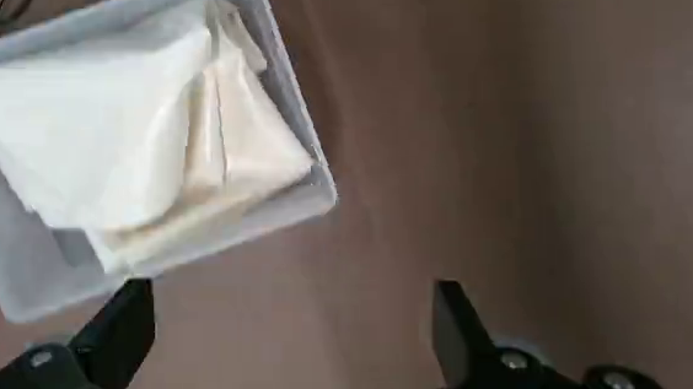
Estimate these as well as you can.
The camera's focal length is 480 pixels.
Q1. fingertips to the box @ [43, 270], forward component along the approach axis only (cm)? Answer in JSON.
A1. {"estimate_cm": 31.1}

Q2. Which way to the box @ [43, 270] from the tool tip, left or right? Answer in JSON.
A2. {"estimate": "left"}

